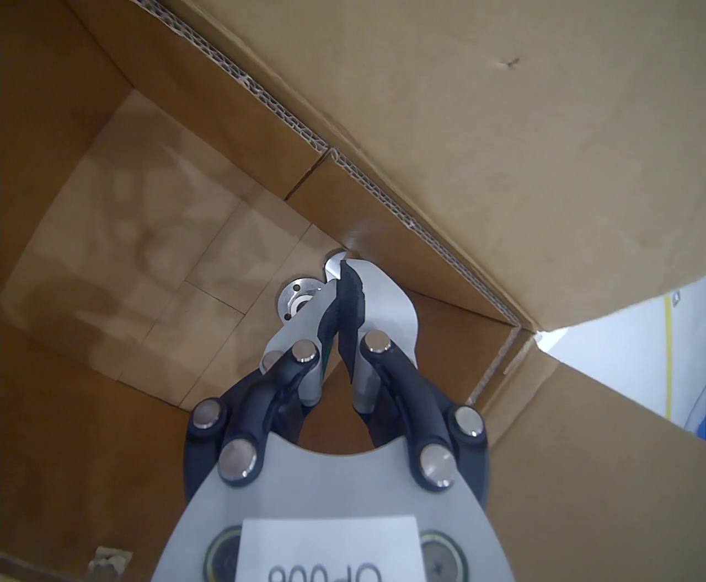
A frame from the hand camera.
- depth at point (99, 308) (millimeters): 220
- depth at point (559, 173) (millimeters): 87
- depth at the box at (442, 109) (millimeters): 84
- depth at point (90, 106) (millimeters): 178
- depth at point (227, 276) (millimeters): 248
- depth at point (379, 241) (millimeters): 168
